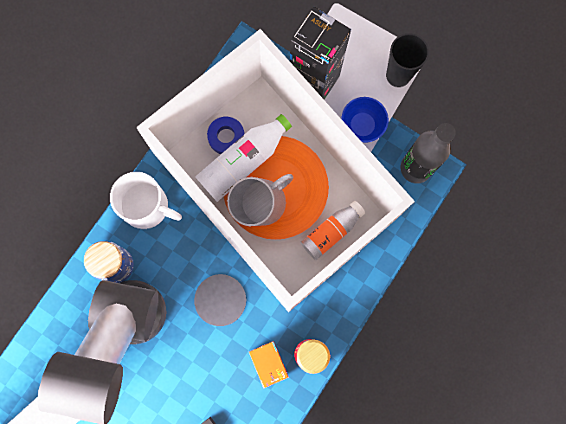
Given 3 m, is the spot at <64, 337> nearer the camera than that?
Yes.
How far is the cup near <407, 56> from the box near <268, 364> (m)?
Roughly 0.61 m.
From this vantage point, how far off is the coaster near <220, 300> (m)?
I'd estimate 1.27 m.
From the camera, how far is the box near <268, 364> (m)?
Maybe 1.16 m.
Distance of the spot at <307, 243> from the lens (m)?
It's 1.25 m away.
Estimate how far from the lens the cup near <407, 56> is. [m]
Looks like 1.31 m.
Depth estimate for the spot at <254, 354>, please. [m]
1.16 m from the camera.
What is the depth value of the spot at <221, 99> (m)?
1.29 m, roughly.
